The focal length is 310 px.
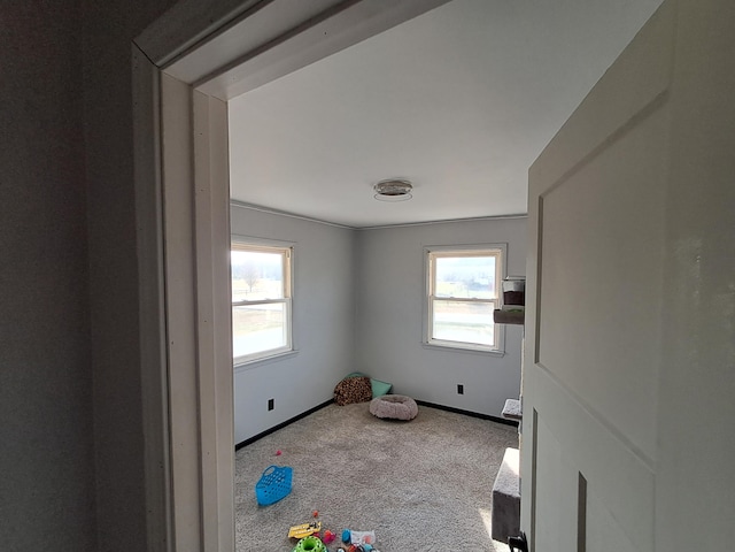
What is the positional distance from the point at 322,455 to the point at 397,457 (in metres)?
0.72

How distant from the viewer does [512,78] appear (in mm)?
1043

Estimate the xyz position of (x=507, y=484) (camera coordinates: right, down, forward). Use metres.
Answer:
(0.80, 1.20, 1.79)

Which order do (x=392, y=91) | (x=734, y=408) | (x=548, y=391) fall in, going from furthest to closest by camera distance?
(x=392, y=91) > (x=548, y=391) > (x=734, y=408)

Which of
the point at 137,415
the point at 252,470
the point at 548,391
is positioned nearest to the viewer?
the point at 137,415

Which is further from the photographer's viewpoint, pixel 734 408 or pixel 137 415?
pixel 137 415

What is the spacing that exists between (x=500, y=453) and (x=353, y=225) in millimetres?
3132

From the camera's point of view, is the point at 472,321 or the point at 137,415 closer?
the point at 137,415

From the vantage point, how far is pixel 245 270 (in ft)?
10.4

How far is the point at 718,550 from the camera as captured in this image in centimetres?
29

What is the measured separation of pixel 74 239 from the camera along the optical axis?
24.0 inches

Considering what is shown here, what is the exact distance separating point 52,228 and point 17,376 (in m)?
0.27

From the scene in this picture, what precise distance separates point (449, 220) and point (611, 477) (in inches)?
141

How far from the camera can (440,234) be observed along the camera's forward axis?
3.98 metres

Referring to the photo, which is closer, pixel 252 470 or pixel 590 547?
pixel 590 547

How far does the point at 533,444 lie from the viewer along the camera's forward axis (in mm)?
922

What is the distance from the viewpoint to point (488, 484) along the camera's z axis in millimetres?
2586

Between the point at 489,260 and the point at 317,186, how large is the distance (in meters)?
2.39

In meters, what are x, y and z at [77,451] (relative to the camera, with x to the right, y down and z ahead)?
(-0.57, 0.35, 0.62)

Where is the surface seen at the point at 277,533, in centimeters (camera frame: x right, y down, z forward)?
(-60, 171, 208)

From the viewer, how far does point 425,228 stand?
407cm

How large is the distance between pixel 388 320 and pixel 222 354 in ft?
12.7

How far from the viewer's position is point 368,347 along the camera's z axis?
455cm
